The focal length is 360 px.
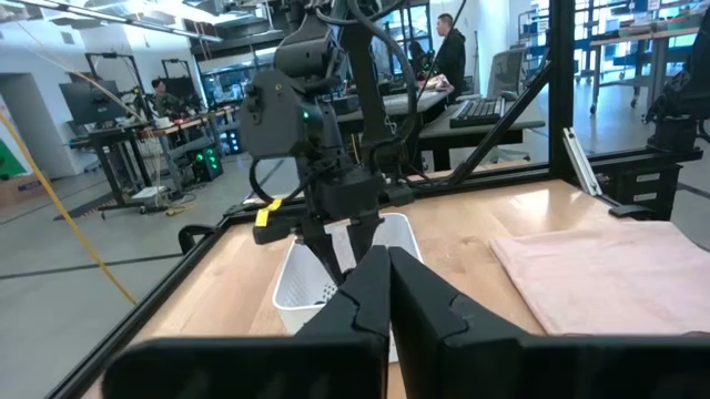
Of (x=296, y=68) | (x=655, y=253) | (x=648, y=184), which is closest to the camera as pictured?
(x=296, y=68)

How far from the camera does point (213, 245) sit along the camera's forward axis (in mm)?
708

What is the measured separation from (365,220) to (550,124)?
21.37 inches

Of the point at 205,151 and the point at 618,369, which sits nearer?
the point at 618,369

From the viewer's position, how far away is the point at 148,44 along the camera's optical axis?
4.658m

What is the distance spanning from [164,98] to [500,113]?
4051 millimetres

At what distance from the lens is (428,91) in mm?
1417

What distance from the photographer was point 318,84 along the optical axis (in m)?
0.357

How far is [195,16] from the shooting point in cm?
444.7

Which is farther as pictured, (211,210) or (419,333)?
(211,210)

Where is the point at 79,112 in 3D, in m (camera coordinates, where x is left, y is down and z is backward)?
(2.712, -0.881, -3.459)

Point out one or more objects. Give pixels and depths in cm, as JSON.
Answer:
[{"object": "tupperware", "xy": [302, 285], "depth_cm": 43.2}, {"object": "mat", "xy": [600, 272], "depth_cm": 43.1}]

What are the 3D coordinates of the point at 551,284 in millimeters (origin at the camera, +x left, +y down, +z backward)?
(-232, 97, -426)

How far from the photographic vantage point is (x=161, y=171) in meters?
3.904

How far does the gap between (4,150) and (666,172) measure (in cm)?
658.3

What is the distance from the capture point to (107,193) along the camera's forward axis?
162.16 inches

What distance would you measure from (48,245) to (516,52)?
4.618 meters

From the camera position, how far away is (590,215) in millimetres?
581
